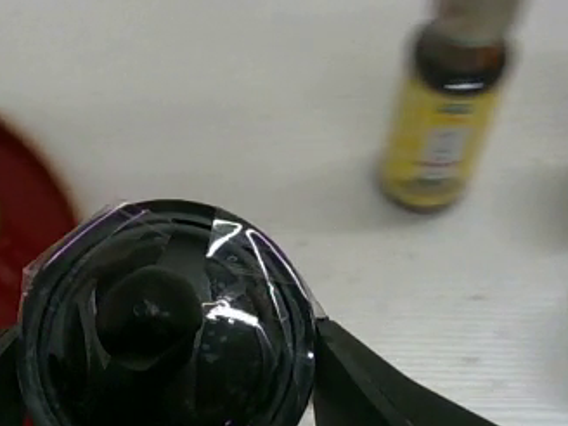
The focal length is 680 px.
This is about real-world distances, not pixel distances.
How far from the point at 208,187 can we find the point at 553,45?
19.5cm

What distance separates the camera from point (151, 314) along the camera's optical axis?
117mm

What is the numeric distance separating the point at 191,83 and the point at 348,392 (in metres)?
0.297

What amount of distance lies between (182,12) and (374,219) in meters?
0.170

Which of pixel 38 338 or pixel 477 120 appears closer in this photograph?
pixel 38 338

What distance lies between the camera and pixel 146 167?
0.364 meters

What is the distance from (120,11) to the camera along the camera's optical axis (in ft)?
1.338

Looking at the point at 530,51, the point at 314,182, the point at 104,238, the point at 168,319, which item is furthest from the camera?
the point at 530,51

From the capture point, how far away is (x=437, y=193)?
31.9 centimetres

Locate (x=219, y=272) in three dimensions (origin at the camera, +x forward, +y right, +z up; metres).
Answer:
(0.137, -0.013, -0.012)

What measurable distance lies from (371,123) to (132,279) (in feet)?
0.866

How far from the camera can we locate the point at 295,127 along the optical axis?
369 mm

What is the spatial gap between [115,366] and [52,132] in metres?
0.279

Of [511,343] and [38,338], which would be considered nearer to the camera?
[38,338]

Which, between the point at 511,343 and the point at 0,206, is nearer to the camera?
the point at 511,343

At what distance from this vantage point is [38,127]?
37.9 centimetres

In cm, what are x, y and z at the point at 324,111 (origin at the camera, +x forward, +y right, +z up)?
(37.2, 2.1, 5.3)

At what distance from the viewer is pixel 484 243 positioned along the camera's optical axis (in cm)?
33.8

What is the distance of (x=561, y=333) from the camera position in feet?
1.047

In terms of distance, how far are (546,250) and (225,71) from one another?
7.45 inches

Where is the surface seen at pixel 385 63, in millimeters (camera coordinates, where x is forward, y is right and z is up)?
(383, 53, 80)

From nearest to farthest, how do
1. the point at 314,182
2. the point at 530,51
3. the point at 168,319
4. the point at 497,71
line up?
the point at 168,319 < the point at 497,71 < the point at 314,182 < the point at 530,51

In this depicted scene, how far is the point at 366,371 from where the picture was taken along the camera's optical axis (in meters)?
0.112
